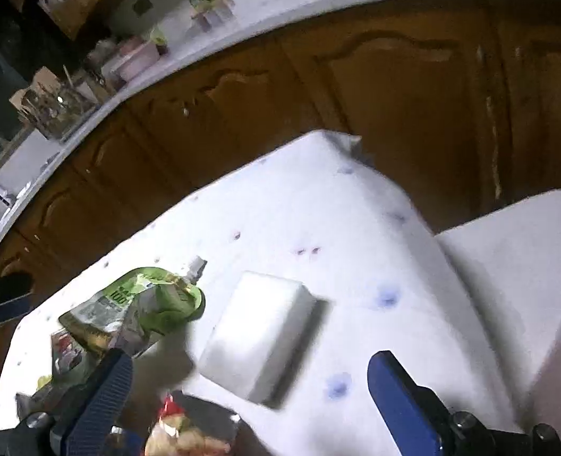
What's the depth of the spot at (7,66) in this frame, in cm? 128.3 cm.
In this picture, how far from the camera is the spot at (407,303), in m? Approximately 0.189 m.
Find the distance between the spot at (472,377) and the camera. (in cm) Depth: 14.4 cm.
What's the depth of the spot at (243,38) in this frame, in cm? Close to 68.6 cm.
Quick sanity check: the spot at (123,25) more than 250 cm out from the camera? No.
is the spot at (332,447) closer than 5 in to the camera No.
